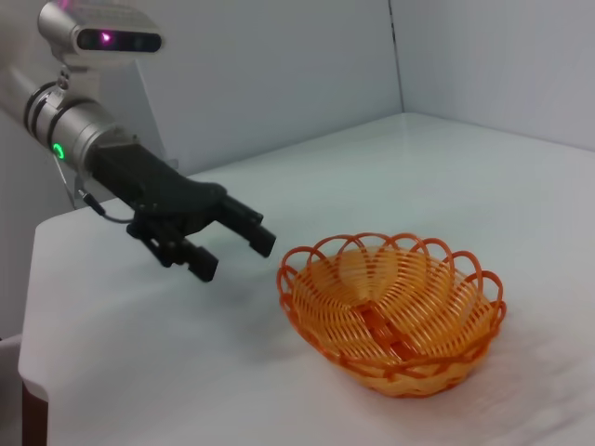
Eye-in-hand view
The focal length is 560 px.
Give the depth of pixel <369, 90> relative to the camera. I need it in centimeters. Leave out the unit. 92.7
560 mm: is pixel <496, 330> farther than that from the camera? no
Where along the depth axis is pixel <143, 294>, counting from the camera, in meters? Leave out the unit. 0.518
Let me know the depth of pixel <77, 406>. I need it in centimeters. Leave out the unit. 38.0
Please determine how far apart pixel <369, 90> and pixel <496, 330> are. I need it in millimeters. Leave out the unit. 685
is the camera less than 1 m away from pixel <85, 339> yes
